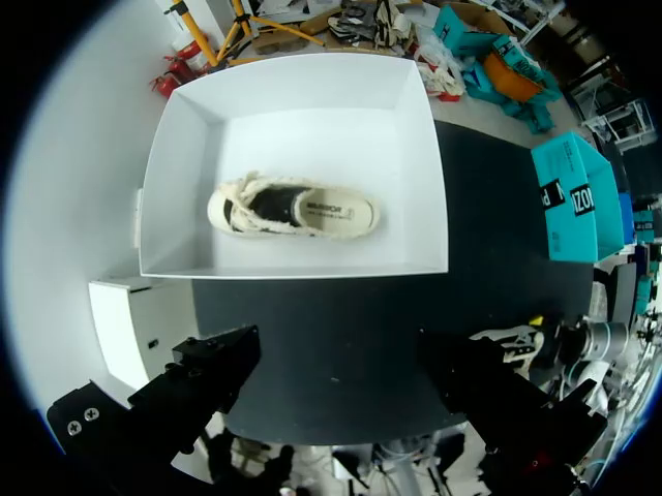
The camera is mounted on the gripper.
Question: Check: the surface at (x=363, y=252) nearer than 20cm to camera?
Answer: no

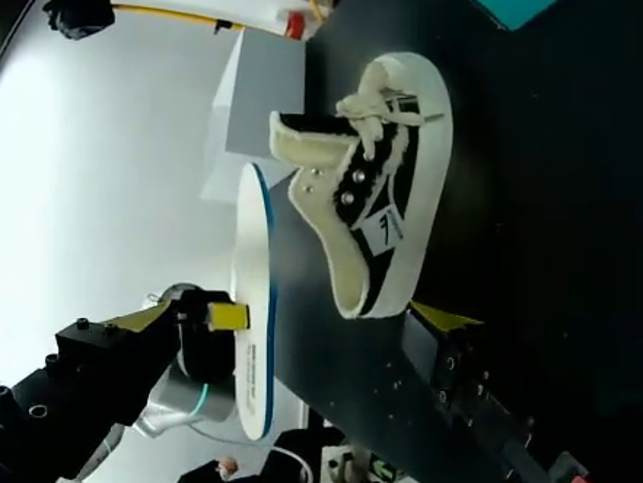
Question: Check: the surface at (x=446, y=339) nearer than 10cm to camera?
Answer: yes

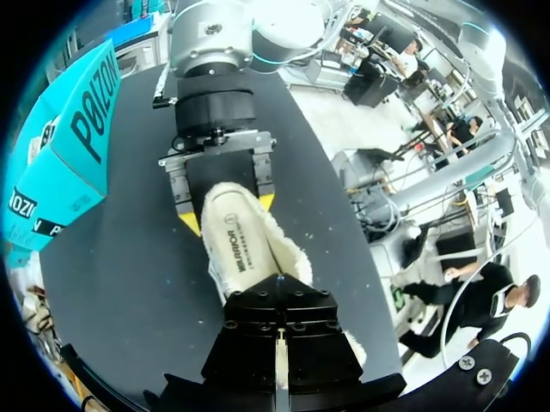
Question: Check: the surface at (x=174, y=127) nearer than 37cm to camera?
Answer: yes

